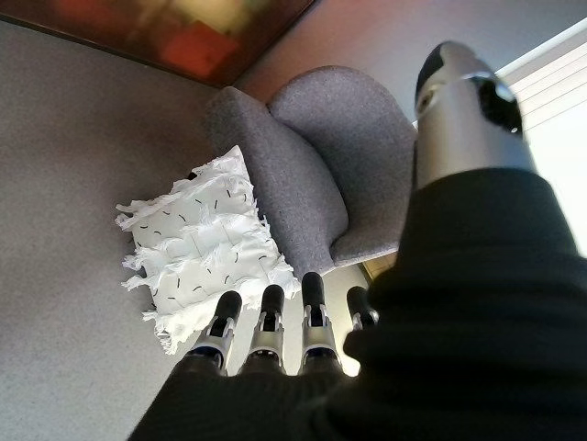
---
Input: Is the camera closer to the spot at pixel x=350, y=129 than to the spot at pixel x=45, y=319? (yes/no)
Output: No.
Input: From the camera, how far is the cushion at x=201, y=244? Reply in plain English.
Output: The camera is 58.4 cm from the cushion at x=201, y=244.
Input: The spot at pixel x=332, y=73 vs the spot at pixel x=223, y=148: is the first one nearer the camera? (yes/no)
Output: No.
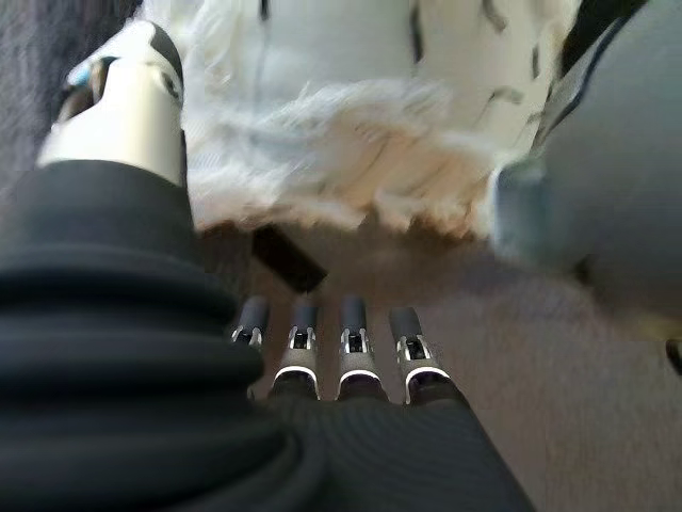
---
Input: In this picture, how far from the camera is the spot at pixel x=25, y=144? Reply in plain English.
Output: Looks like 14.7 cm.
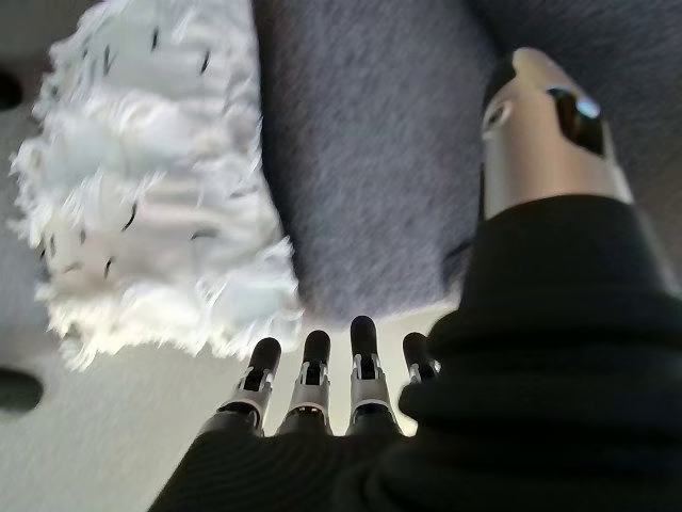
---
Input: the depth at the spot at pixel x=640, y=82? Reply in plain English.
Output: The camera is 49.0 cm from the spot at pixel x=640, y=82.
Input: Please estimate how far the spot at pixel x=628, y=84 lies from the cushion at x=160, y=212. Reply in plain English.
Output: That's roughly 67.7 cm.
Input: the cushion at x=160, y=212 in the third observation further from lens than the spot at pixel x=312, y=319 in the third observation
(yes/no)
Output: No.
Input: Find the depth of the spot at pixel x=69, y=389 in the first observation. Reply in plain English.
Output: Estimated at 47.4 cm.
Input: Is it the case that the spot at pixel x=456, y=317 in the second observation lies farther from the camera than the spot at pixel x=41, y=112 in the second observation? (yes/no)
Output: Yes.
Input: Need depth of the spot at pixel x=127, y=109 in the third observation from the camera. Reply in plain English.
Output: Maybe 23.5 cm.
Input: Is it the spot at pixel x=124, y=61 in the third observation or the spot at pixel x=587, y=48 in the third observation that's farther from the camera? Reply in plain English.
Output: The spot at pixel x=587, y=48 in the third observation.
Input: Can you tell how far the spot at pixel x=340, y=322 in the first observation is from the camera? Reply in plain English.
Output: Depth: 129.7 cm.
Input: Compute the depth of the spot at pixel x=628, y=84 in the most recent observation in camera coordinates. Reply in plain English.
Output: The depth is 49.9 cm.
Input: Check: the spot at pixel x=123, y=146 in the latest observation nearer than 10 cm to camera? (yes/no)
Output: No.
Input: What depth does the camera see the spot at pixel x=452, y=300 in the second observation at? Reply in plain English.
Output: Roughly 35.6 cm.
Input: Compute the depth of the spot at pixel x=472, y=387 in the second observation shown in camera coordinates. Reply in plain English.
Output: It's 36.0 cm away.
